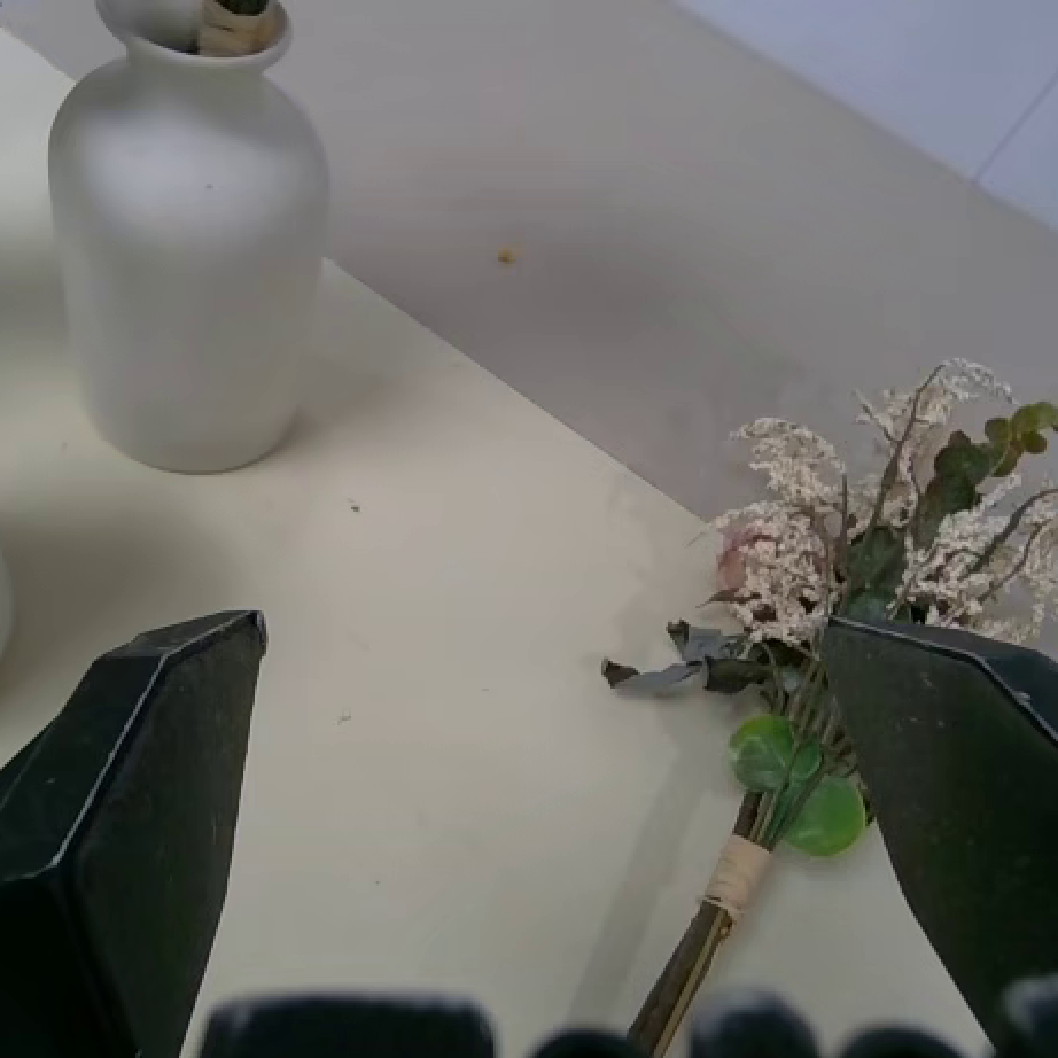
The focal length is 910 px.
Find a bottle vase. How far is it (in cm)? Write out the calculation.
Pixel: (189, 255)
Edge pixels: (56, 236), (324, 236)
Span in pixels = 324 - 56 = 268 px
Real span ≈ 7.4 cm
Distance from the camera = focal length * real span / span in pixels = 910 * 7.4 / 268 = 25.1 cm
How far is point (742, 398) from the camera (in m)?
0.424
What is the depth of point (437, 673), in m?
0.301
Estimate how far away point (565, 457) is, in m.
0.373
